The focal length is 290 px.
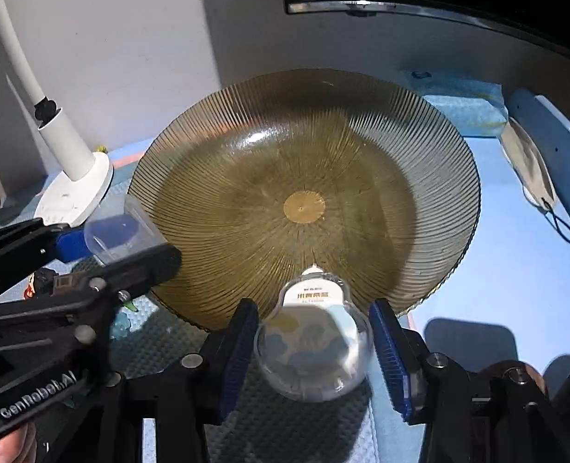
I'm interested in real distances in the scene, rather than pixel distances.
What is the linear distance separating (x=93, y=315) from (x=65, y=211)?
0.308 m

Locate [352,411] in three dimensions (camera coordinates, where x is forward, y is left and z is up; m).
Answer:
(0.164, -0.044, -0.124)

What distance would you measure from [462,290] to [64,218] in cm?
44.7

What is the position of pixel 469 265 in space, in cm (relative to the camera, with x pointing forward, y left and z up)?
(21.6, -16.4, -3.0)

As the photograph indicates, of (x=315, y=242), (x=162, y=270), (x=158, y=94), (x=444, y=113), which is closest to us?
(x=162, y=270)

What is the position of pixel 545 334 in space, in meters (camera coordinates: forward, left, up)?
(0.163, -0.231, -0.095)

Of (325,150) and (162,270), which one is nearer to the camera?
(162,270)

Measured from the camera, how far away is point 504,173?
27.0cm

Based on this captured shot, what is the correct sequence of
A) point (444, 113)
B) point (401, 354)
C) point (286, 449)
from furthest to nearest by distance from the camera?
point (444, 113) > point (286, 449) > point (401, 354)

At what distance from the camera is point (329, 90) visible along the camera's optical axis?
274mm

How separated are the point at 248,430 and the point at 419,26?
0.450 metres

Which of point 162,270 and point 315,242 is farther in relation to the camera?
point 315,242

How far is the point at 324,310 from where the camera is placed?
0.120 meters

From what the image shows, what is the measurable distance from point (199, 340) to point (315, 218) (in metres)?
0.144

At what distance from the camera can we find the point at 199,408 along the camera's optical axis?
64mm

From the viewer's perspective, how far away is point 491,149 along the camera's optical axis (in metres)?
0.295

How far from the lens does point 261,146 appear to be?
0.296 meters

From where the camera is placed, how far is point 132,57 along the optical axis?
27.5 centimetres

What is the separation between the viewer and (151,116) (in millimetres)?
354

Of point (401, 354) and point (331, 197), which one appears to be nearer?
point (401, 354)

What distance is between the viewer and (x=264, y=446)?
0.517 feet

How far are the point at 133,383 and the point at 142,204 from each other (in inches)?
6.88

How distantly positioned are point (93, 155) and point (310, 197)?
32.5 centimetres
